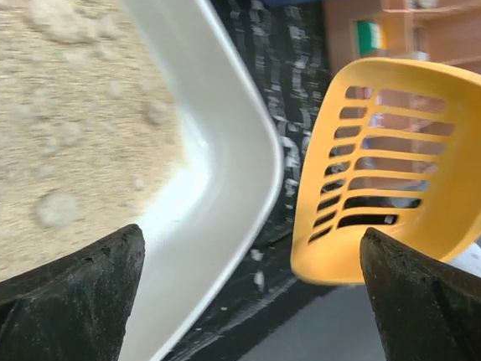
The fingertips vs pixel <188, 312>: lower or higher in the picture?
higher

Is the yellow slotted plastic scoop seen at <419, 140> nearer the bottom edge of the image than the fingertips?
no

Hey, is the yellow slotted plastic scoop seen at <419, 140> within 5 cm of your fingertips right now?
no

